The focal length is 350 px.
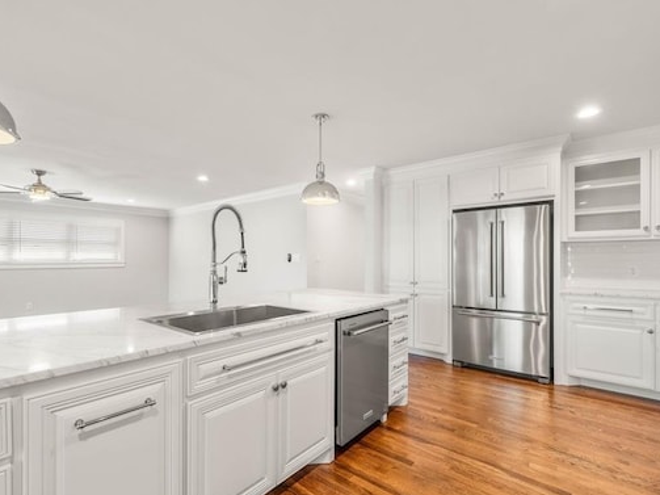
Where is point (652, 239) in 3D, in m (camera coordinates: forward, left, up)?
(3.35, -2.89, 0.06)

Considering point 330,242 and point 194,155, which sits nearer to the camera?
point 194,155

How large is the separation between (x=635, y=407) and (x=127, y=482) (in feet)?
12.1

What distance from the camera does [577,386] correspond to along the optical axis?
11.2 ft

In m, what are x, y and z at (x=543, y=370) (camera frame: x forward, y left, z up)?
(3.46, -2.04, -1.20)

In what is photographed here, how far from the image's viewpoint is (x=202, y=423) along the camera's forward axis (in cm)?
135

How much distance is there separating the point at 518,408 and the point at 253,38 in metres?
3.21

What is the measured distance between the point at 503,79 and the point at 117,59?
2365mm

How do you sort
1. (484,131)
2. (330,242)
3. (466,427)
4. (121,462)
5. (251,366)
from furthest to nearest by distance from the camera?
(330,242)
(484,131)
(466,427)
(251,366)
(121,462)

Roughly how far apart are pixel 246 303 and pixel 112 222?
21.2ft

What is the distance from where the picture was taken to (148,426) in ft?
3.87

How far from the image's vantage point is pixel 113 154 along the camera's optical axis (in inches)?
145

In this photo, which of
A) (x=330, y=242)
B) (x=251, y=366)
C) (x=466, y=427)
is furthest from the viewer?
(x=330, y=242)

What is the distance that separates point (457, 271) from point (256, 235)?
11.9 ft

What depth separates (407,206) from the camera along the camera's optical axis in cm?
440

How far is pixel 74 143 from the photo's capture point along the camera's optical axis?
3315 mm

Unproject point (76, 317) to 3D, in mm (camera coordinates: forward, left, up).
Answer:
(1657, 1281, -352)

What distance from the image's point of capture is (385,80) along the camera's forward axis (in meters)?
2.31

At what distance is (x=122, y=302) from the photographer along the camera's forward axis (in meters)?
7.23

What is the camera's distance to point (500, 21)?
179cm

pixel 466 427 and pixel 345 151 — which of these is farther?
pixel 345 151

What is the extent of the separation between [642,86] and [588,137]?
3.45 feet

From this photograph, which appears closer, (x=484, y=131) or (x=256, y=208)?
(x=484, y=131)
